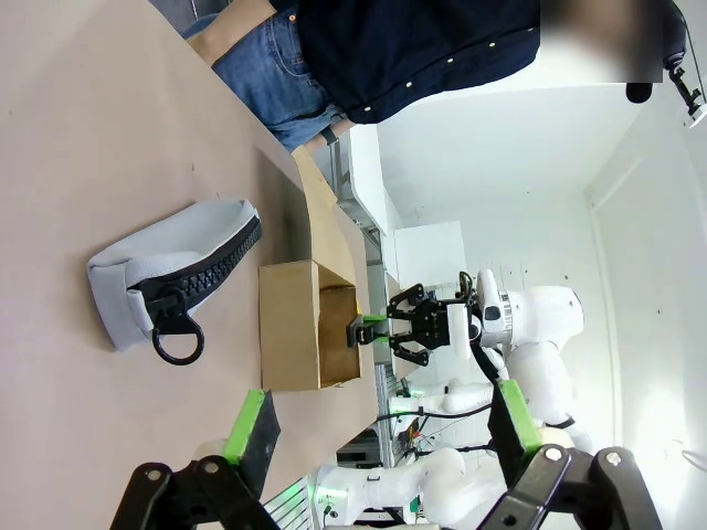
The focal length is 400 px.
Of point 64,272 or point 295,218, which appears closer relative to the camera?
point 64,272

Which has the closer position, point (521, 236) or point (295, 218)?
point (295, 218)

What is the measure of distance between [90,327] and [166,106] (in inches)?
10.24

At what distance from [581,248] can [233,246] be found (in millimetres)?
3557

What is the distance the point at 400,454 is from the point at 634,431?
2096 millimetres

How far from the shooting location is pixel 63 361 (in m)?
0.239

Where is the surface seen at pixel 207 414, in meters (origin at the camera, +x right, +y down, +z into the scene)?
(-0.164, 0.160, 0.405)

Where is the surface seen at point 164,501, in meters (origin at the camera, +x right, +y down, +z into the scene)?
(-0.051, 0.062, 0.086)

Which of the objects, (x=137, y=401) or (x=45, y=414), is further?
(x=137, y=401)

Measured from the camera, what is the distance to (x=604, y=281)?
3.078 meters

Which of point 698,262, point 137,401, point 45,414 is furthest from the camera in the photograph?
point 698,262

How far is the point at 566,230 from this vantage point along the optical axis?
3230mm

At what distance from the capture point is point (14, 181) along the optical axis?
207 millimetres

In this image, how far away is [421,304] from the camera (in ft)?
2.006

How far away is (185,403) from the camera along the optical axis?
1.226 ft

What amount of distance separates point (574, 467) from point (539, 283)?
3.518 m

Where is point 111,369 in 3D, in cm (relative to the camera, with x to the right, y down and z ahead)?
(-20.5, 8.3, 28.6)

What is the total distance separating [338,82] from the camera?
66.6 cm

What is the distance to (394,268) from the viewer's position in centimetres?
236.2

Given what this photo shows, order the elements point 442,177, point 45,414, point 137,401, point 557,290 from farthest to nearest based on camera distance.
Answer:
point 442,177 > point 557,290 > point 137,401 > point 45,414

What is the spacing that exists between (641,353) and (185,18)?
371.0 cm

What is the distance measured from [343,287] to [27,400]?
610 mm

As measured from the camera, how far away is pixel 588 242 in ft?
10.398
